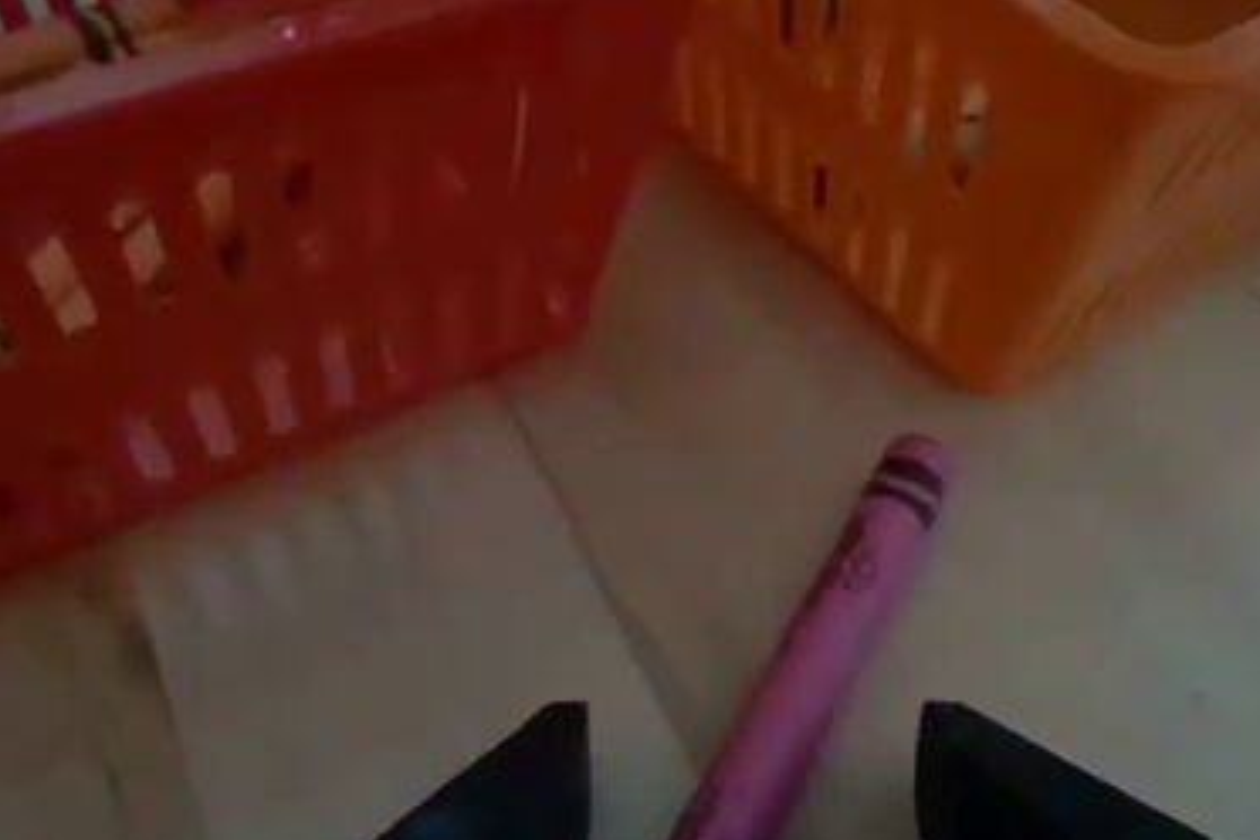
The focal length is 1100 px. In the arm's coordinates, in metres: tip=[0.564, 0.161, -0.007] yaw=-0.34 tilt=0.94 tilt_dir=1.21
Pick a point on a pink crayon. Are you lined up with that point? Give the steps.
Pink crayon: pixel (763, 770)
Going straight down, the gripper lands at: (762, 739)
Error right in the image ≈ 0.000 m
Error up in the image ≈ -0.005 m
Image right, in the arm's axes = (cos(yaw), sin(yaw)) = (cos(-0.34), sin(-0.34)) = (0.943, -0.333)
Image up, in the arm's axes = (-sin(yaw), cos(yaw)) = (0.333, 0.943)
Move = error right × image right + error up × image up = 0.000 × (0.943, -0.333) + (-0.005) × (0.333, 0.943) = (-0.002, -0.005) m
New position = tip + move = (0.564, 0.161) + (-0.002, -0.005) = (0.562, 0.156) m
Distance to move = √((-0.002)² + (-0.005)²) = 0.005 m
Lined up (within 0.02 m)? 0.005 < 0.02, so yes
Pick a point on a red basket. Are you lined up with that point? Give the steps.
Red basket: pixel (69, 279)
Going straight down, the gripper lands at: (762, 739)
Error right in the image ≈ -0.062 m
Error up in the image ≈ 0.026 m
Image right, in the arm's axes = (cos(yaw), sin(yaw)) = (cos(-0.34), sin(-0.34)) = (0.943, -0.333)
Image up, in the arm's axes = (-sin(yaw), cos(yaw)) = (0.333, 0.943)
Move = error right × image right + error up × image up = -0.062 × (0.943, -0.333) + 0.026 × (0.333, 0.943) = (-0.050, 0.045) m
New position = tip + move = (0.564, 0.161) + (-0.050, 0.045) = (0.514, 0.206) m
Distance to move = √((-0.050)² + 0.045²) = 0.067 m
Lined up (within 0.02 m)? 0.067 ≥ 0.02, so no
